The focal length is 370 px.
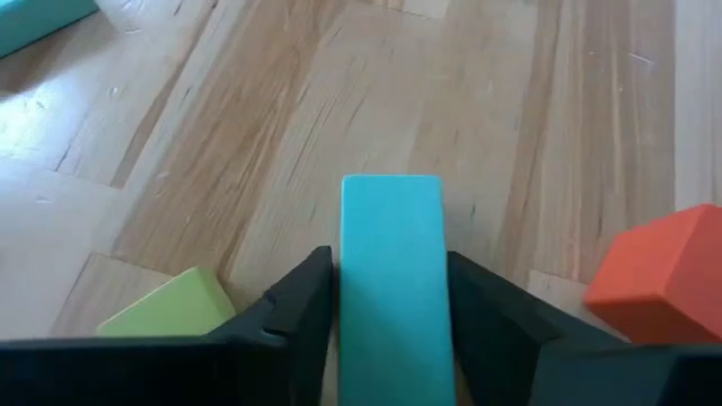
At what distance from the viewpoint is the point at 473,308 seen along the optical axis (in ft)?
0.260

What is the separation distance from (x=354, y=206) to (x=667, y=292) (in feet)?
0.239

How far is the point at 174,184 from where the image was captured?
4.53 inches

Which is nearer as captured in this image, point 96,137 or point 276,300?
point 276,300

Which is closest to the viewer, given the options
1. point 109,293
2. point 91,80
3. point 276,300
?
point 276,300

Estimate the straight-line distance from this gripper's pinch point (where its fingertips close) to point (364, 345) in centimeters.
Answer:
2.9

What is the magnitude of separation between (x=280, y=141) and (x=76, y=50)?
8.4 centimetres

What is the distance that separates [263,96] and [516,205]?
9.1 centimetres

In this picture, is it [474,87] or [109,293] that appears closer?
[109,293]

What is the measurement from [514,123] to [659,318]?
7.0 centimetres

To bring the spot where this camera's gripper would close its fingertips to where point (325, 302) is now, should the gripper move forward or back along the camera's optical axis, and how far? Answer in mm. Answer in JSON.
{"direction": "back", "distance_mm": 25}

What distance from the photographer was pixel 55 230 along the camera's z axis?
0.110 meters

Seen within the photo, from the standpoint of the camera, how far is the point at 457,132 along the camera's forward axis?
0.122m

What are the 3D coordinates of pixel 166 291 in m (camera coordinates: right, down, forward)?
(-0.050, 0.021, 0.091)

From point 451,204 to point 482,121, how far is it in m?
0.032

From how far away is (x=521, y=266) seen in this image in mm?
109

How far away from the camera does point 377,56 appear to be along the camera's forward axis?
0.430 feet

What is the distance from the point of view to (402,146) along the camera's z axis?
120 mm

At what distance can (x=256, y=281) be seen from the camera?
0.349 ft

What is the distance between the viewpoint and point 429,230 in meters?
0.095

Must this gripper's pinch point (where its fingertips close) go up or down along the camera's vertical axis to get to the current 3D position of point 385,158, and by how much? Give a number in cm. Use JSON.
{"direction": "up", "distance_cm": 3.5}

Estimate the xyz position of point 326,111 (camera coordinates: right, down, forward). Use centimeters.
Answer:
(-1.3, -3.2, 12.4)

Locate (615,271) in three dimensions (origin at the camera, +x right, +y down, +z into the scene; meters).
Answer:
(0.068, 0.018, 0.098)

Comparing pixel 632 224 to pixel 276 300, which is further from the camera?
pixel 632 224

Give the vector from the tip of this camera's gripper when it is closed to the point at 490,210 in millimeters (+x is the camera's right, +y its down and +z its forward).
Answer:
(29, -18, 5)

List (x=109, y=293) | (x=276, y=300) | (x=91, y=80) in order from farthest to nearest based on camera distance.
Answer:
(x=91, y=80), (x=109, y=293), (x=276, y=300)

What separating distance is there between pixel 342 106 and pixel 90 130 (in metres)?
0.084
